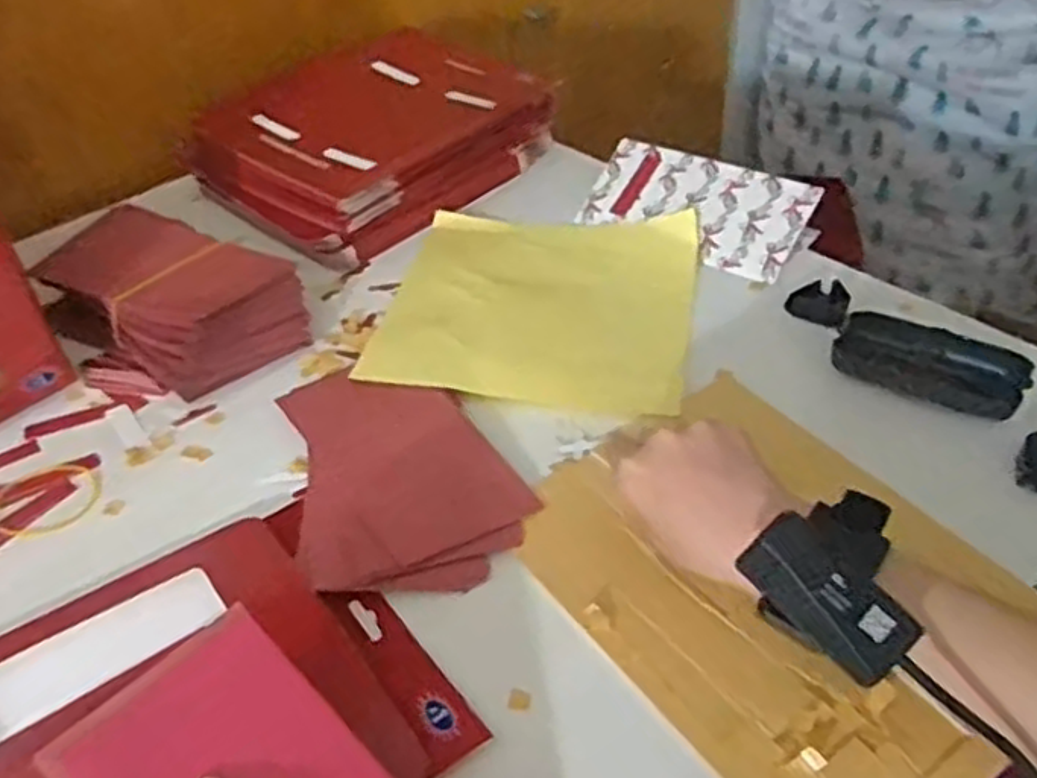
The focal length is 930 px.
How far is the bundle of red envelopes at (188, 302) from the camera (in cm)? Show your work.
Opposite edges: (44, 257), (296, 349)
True span ≈ 19.1 cm
Span in pixels = sqrt((296 - 44)^2 + (349 - 257)^2) = 268 px
Distance from the camera = focal length * true span / span in pixels = 930 * 19.1 / 268 = 66.3 cm
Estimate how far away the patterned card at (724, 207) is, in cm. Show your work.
Opposite edges: (601, 174), (810, 242)
True span ≈ 17.2 cm
Span in pixels = sqrt((810 - 601)^2 + (242 - 174)^2) = 220 px
Distance from the camera = focal length * true span / span in pixels = 930 * 17.2 / 220 = 72.7 cm
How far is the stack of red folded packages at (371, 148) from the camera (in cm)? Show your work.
Opposite edges: (243, 218), (507, 63)
True span ≈ 26.4 cm
Span in pixels = sqrt((507 - 243)^2 + (218 - 63)^2) = 306 px
Distance from the camera = focal length * true span / span in pixels = 930 * 26.4 / 306 = 80.2 cm
